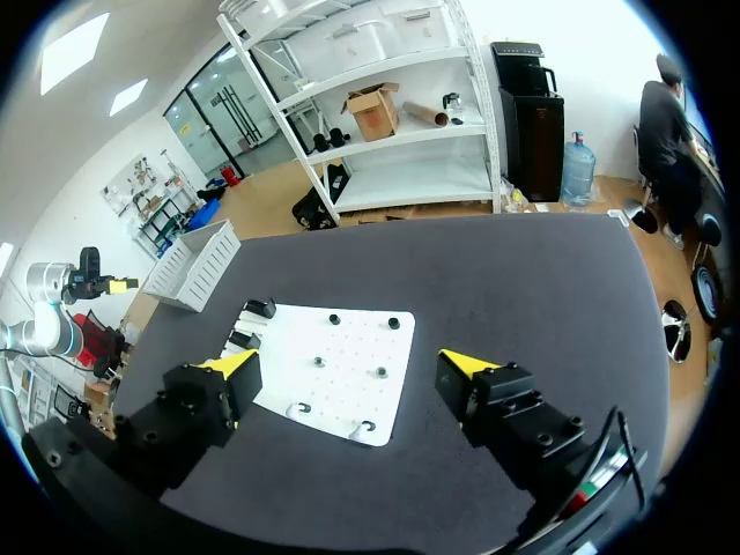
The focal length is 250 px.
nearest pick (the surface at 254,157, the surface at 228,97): the surface at 228,97
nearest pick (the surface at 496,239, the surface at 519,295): the surface at 519,295
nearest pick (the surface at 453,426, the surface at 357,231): the surface at 453,426
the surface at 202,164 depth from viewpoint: 395.1 cm
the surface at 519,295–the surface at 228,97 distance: 436.4 cm
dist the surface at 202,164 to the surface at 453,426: 545.3 cm
